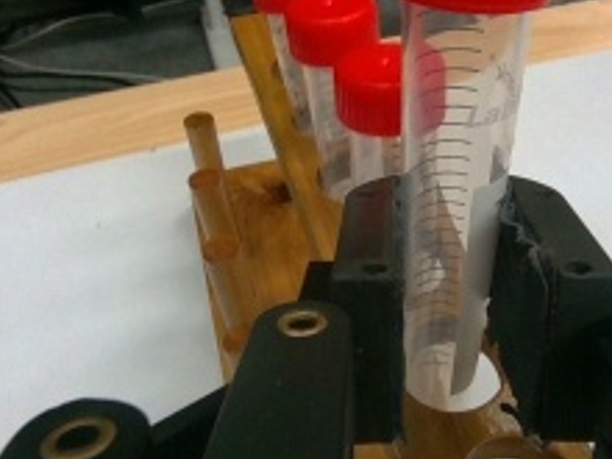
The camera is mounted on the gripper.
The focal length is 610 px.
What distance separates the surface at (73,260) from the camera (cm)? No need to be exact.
Around 27 cm.

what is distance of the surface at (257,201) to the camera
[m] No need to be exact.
Around 0.26 m.

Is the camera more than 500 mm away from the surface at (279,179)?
No.

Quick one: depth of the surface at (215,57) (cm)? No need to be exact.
Around 154 cm.

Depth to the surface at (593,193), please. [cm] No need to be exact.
Around 27 cm.

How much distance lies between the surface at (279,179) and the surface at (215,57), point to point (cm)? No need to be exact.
Around 135 cm.

